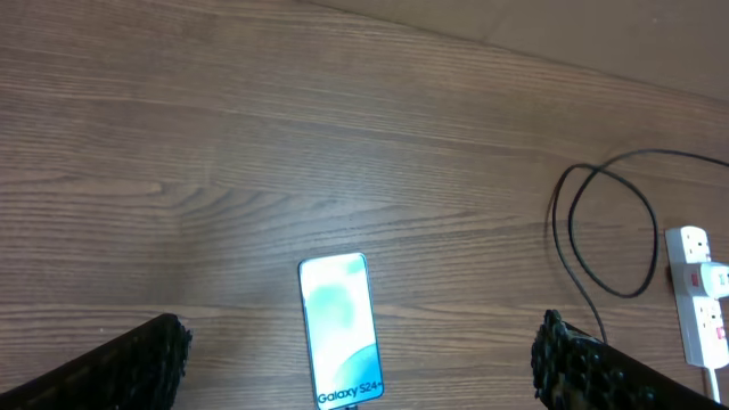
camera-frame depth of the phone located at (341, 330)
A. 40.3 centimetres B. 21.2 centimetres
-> A
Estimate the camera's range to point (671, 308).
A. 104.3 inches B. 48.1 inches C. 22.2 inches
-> C
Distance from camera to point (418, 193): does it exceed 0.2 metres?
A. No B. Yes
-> B
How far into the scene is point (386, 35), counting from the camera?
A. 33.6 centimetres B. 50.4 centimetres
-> B
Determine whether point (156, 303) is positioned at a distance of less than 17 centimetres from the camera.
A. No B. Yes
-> A
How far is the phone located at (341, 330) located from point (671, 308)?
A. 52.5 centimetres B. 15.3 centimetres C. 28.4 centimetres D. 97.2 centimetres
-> A
